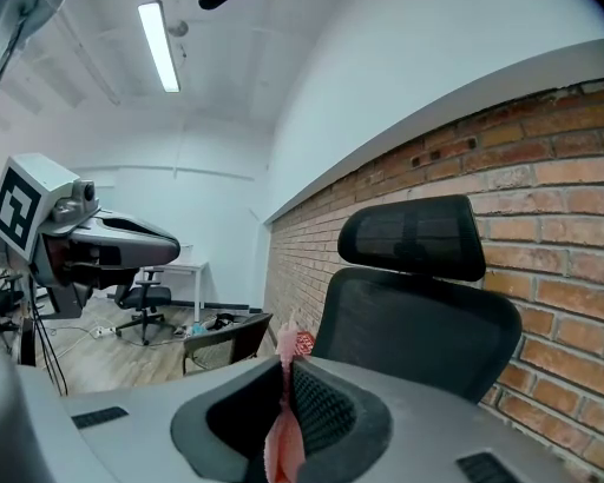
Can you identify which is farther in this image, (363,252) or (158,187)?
(158,187)

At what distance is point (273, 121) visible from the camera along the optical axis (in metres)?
2.934

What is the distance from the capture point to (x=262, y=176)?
2.906m

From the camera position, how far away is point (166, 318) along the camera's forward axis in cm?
182.8

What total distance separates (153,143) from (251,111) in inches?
66.97

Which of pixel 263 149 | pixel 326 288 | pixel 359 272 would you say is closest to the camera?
pixel 359 272

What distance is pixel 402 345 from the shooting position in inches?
13.93

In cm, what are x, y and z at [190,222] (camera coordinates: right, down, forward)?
(-170.8, -34.1, 247.6)

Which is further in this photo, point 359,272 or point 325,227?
point 325,227

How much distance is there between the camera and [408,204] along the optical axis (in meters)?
0.422

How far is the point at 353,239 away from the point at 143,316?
2.224 m

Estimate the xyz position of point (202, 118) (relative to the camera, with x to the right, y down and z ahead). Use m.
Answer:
(-1.635, -2.169, 2.538)

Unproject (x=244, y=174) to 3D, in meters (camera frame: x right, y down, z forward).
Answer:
(-0.917, -1.111, 2.800)

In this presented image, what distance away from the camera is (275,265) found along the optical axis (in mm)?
2263

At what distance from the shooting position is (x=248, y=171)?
9.246ft

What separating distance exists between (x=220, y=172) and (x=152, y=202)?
1166mm

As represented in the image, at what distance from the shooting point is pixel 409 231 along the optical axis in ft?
1.271

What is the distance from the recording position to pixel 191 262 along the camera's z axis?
218.2 cm

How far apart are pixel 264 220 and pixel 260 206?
1.604ft

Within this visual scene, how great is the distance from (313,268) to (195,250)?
215.7 centimetres

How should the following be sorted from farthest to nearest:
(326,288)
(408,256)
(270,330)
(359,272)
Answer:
(270,330)
(326,288)
(359,272)
(408,256)

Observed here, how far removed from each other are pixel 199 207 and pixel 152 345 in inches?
80.07
